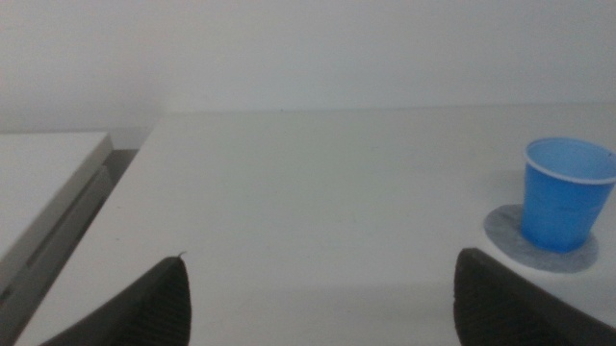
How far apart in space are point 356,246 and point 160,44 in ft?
1.297

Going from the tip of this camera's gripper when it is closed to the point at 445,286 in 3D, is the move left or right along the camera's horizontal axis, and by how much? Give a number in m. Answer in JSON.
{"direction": "right", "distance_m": 0.095}

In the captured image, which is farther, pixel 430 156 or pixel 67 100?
pixel 67 100

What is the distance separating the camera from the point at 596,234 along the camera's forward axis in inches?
14.60

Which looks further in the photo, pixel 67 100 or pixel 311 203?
pixel 67 100

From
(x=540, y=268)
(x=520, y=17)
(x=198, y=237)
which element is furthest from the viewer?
(x=520, y=17)

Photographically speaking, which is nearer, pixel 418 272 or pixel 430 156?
pixel 418 272

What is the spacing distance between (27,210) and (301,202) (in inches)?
10.61

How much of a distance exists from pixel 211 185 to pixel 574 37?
513mm

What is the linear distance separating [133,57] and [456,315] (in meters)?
0.581

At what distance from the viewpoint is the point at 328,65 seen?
597 mm

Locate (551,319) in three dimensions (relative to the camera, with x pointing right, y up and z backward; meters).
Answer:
(0.043, -0.026, -0.079)

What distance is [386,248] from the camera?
366 mm

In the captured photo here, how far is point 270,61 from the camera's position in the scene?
0.593m

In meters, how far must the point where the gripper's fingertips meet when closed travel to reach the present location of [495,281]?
0.043

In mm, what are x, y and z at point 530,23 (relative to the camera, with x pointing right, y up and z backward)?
(286, 200, -575)

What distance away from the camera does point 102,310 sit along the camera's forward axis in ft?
0.288

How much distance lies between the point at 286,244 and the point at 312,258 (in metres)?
0.028

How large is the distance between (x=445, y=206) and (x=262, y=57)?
0.322 m

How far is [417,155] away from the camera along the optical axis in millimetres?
501

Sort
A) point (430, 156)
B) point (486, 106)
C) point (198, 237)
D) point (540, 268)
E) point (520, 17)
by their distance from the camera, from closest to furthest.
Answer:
point (540, 268) < point (198, 237) < point (430, 156) < point (520, 17) < point (486, 106)

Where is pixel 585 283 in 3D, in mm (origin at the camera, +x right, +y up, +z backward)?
(202, -80, -324)

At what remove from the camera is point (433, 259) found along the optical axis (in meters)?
0.351

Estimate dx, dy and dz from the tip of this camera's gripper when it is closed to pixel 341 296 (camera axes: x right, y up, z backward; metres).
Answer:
(0.017, -0.061, -0.203)

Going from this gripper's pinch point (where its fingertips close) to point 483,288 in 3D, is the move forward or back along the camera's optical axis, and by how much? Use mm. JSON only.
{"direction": "back", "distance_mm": 19}

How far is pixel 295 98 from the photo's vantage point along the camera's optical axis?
62.1cm

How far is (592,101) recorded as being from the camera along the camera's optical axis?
62.7cm
